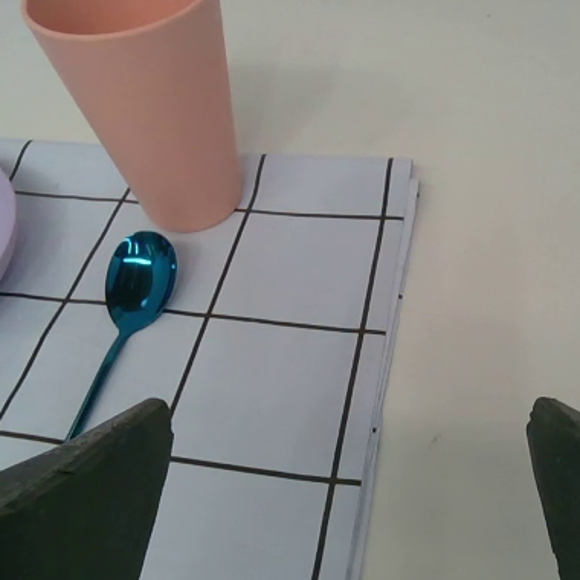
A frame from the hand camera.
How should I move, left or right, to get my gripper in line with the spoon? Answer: left
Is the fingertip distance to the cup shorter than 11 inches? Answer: Yes
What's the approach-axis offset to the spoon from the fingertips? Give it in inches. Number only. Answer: 5.6
